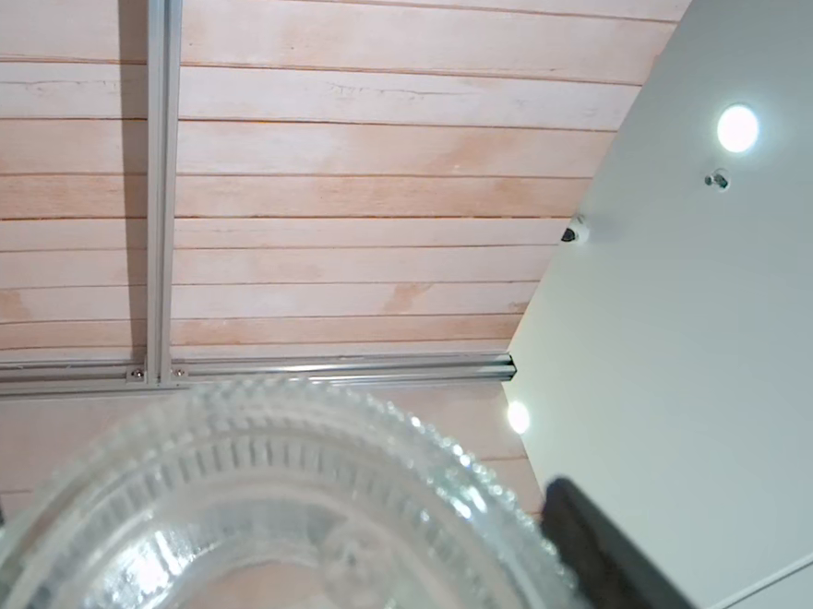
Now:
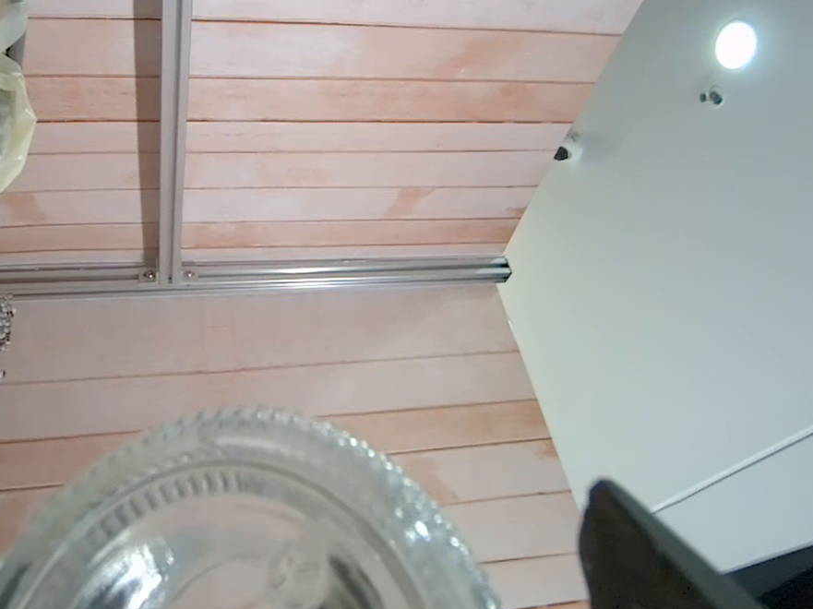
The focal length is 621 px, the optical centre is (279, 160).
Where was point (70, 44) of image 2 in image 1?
[58, 144]
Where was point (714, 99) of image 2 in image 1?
[720, 182]
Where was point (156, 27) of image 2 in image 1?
[143, 126]
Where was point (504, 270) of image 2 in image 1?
[509, 368]
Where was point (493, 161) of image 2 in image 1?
[492, 256]
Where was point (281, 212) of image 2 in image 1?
[274, 309]
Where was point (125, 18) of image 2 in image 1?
[112, 118]
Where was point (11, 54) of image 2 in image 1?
out of view
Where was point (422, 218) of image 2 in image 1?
[420, 314]
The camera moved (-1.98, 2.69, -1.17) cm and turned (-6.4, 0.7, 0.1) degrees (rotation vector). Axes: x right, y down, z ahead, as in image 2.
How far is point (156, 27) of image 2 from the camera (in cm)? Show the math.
Match in image 1: (143, 126)
Lens distortion: small, but non-square pixels can throw off triangulation
Depth by eye ≈ 65.9 cm
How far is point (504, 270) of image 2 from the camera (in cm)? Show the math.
Match in image 1: (509, 368)
Lens distortion: small, but non-square pixels can throw off triangulation
Depth by eye ≈ 106.1 cm
